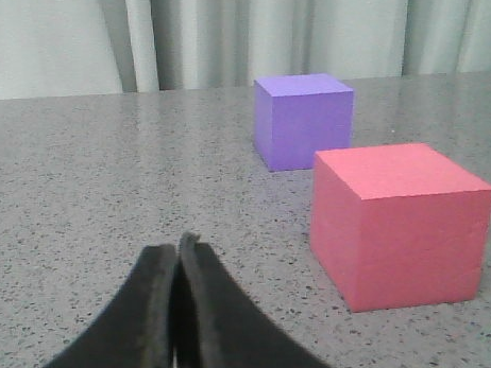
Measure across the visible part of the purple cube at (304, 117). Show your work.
Real size ≈ 7.6 cm
Opposite edges: (302, 75), (307, 167)
Apparent size = √((307 − 302)² + (167 − 75)²) = 92 px
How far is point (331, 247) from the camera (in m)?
0.26
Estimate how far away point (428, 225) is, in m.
0.23
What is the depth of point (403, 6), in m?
0.63
